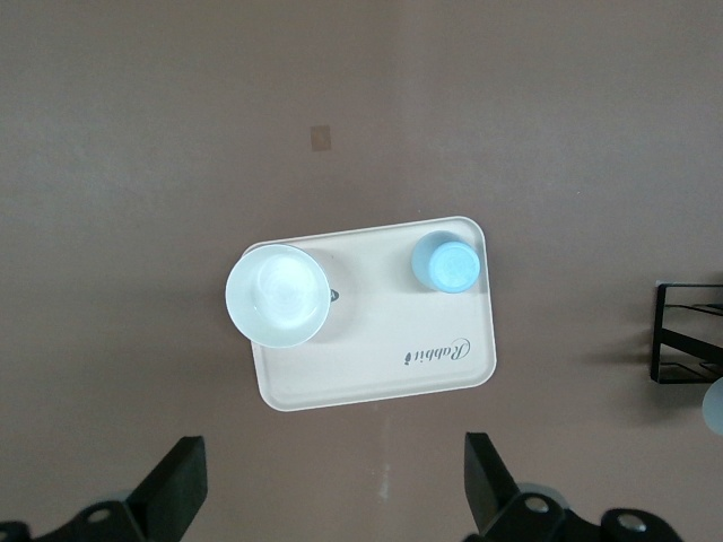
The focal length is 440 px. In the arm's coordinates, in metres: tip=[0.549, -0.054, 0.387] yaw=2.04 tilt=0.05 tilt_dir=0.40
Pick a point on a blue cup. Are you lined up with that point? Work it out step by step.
Blue cup: at (445, 264)
Where the gripper would land: (358, 281)
Error right in the image: about 0.094 m
Error up in the image: about 0.030 m
Image right, in the arm's axes = (cos(yaw), sin(yaw)) = (cos(2.04), sin(2.04)) = (-0.452, 0.892)
Image up, in the arm's axes = (-sin(yaw), cos(yaw)) = (-0.892, -0.452)
Move = error right * image right + error up * image up = 0.094 * (-0.452, 0.892) + 0.030 * (-0.892, -0.452) = (-0.069, 0.070) m
Target = tip + move = (0.549, -0.054) + (-0.069, 0.070) = (0.480, 0.016) m
Length of the move = sqrt((-0.069)^2 + 0.070^2) = 0.098 m
Lined up (within 0.02 m)? 0.098 >= 0.02, so no
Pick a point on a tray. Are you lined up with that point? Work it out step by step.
Tray: at (395, 338)
Where the gripper would land: (358, 281)
Error right in the image: about 0.047 m
Error up in the image: about -0.074 m
Image right, in the arm's axes = (cos(yaw), sin(yaw)) = (cos(2.04), sin(2.04)) = (-0.452, 0.892)
Image up, in the arm's axes = (-sin(yaw), cos(yaw)) = (-0.892, -0.452)
Move = error right * image right + error up * image up = 0.047 * (-0.452, 0.892) + (-0.074) * (-0.892, -0.452) = (0.045, 0.075) m
Target = tip + move = (0.549, -0.054) + (0.045, 0.075) = (0.594, 0.021) m
Length of the move = sqrt(0.045^2 + 0.075^2) = 0.087 m
Lined up (within 0.02 m)? 0.087 >= 0.02, so no
